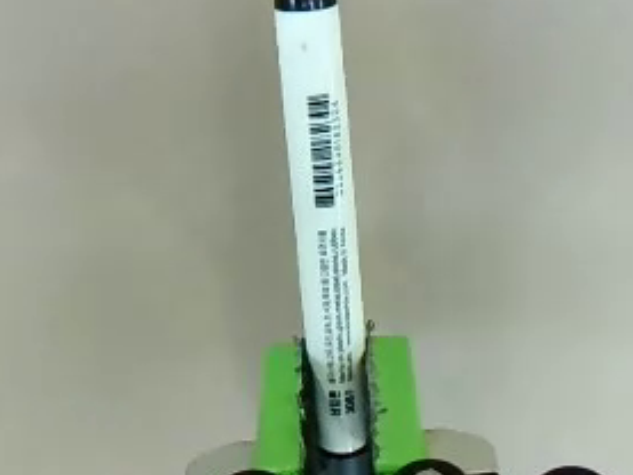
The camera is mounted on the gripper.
Relative to the camera, is pixel (323, 28) farther off than pixel (76, 229)?
no

Please report how much more distance separates the camera from pixel (229, 293) than from pixel (549, 17).
0.031 m

Guess how far the marker at (318, 190) is from the lens.
0.130 m

What's the as-the-crow-flies distance from pixel (378, 46) to the marker at (318, 190)?
0.046 m

Give the 3D distance separating pixel (76, 229) and pixel (458, 87).
0.089 m

